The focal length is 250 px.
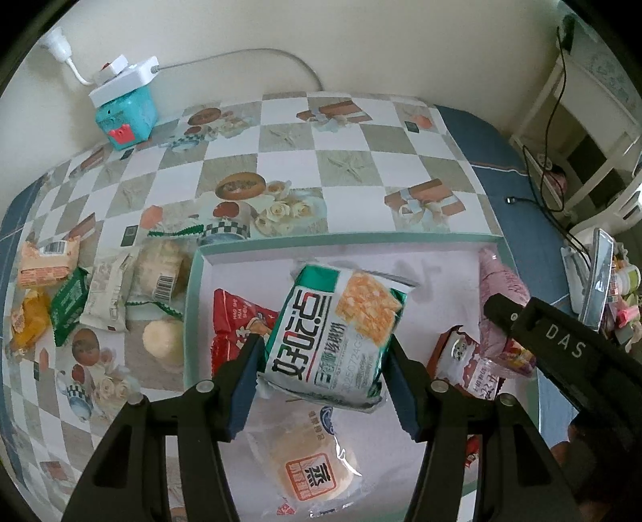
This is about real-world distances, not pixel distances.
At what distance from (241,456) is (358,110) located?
435 millimetres

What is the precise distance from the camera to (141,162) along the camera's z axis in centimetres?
25.2

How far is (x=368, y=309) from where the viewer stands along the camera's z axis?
104 millimetres

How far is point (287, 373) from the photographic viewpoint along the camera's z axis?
9.6cm

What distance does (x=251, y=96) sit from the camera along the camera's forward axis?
0.999ft

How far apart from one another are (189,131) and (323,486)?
423mm

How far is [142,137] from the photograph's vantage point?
0.26 meters

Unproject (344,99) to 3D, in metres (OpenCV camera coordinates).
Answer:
(0.037, -0.272, 0.309)

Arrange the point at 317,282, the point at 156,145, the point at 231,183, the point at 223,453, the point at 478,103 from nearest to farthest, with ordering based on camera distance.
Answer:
the point at 317,282 < the point at 223,453 < the point at 231,183 < the point at 156,145 < the point at 478,103

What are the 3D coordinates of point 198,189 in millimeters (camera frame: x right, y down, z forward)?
(-134, -95, 236)

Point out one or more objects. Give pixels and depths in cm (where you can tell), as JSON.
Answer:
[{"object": "pink pack", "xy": [502, 289], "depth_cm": 13.9}, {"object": "red pack", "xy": [237, 317], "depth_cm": 15.4}, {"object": "power strip", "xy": [127, 81]}, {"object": "pale round cake", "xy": [163, 341], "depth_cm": 14.6}, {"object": "red-and-white pack", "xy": [466, 361], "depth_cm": 16.1}, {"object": "green-and-white cracker pack", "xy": [337, 321], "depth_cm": 10.2}]

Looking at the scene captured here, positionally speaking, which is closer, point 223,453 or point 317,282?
point 317,282

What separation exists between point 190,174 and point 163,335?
0.631ft

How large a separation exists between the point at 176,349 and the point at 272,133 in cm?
27.1

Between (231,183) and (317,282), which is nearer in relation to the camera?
(317,282)

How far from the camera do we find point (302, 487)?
10.5cm

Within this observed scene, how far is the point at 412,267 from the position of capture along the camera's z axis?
0.713ft

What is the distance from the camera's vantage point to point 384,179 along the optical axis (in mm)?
257
